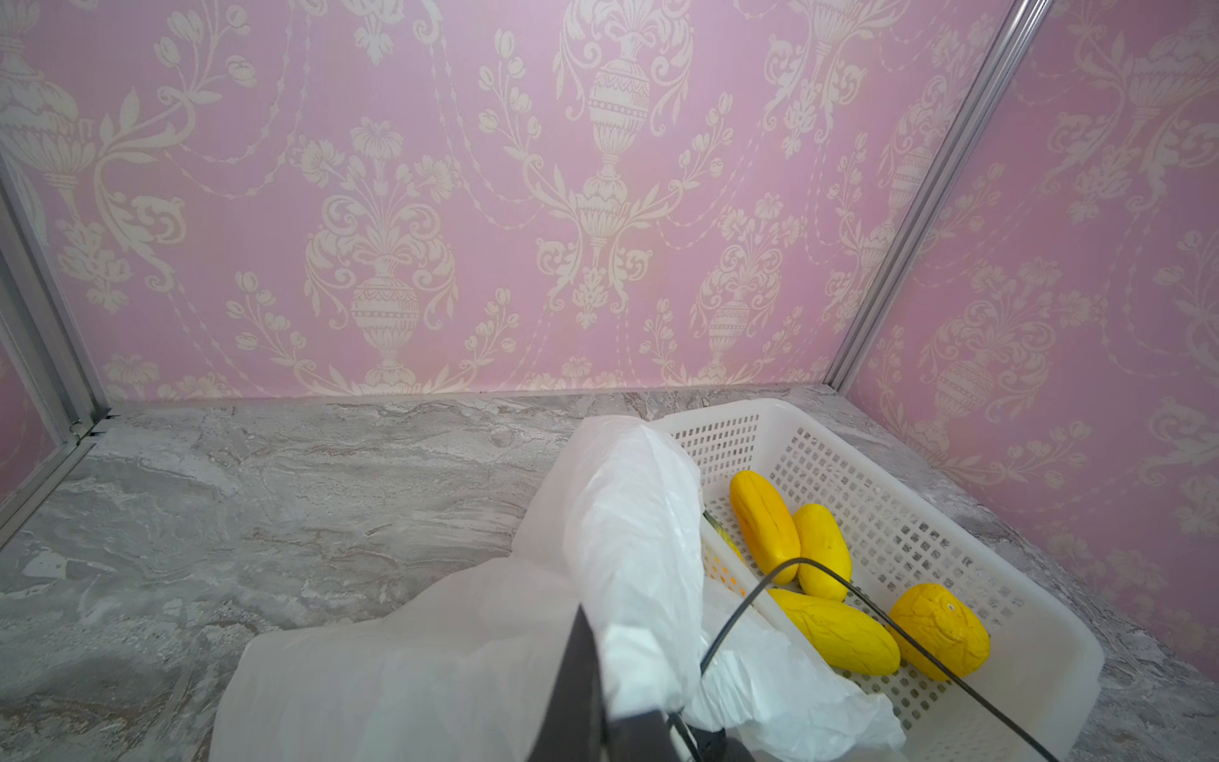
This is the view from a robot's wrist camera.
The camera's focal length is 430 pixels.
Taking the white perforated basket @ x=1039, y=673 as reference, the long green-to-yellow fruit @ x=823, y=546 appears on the left side in the photo.
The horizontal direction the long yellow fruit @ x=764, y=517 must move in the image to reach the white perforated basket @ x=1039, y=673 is right.
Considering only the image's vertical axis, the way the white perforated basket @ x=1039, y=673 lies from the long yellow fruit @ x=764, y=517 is down.
